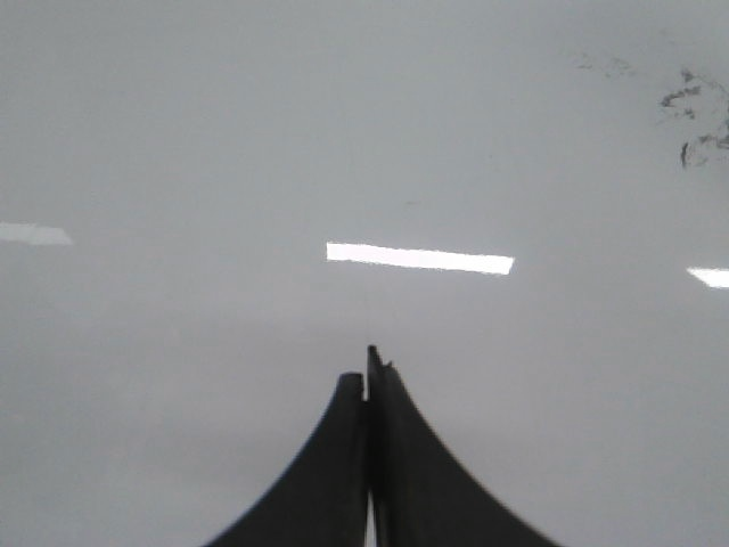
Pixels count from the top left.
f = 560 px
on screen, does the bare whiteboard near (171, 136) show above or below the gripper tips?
above
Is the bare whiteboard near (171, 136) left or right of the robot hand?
left
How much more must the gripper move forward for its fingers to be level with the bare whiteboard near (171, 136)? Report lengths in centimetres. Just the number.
23.5
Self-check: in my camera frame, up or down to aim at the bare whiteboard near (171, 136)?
up
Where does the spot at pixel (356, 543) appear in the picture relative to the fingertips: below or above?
below
